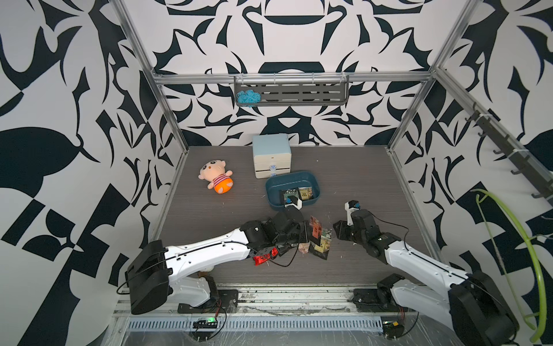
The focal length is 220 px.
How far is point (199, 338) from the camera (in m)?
0.688
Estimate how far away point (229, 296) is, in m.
0.759
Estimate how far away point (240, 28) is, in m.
0.807
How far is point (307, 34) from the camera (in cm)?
82.1
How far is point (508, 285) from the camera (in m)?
0.594
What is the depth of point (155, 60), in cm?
89.5
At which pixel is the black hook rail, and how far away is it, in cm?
(492, 129), 65.2 cm
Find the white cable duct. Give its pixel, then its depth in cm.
(142, 325), 71.4 cm
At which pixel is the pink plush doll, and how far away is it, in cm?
(215, 172), 102.0 cm
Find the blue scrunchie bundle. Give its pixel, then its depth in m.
(250, 96), 0.925 m
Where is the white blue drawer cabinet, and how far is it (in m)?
(272, 153), 0.986 m
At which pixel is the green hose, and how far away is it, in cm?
(476, 192), 73.5 cm
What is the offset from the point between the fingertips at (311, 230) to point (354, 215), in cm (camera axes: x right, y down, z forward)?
13.0, -6.4, -5.7
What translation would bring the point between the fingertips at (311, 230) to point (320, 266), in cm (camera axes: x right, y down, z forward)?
4.9, 16.0, 8.4
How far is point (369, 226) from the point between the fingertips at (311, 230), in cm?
18.9
